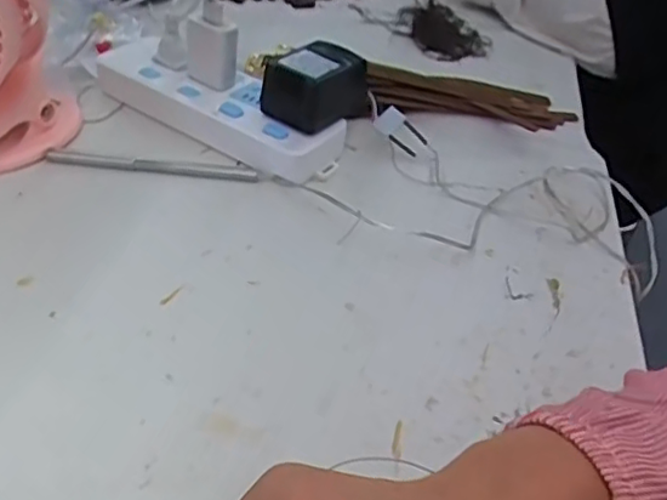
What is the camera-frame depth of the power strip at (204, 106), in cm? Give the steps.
Edges: (101, 54), (333, 163)
Physical span across the view ≈ 20.1 cm
Span in pixels = √((333 − 101)² + (163 − 54)²) = 256 px
Focal length ≈ 680 px
Distance = focal length × physical span ÷ span in pixels = 680 × 20.1 ÷ 256 = 53.4 cm
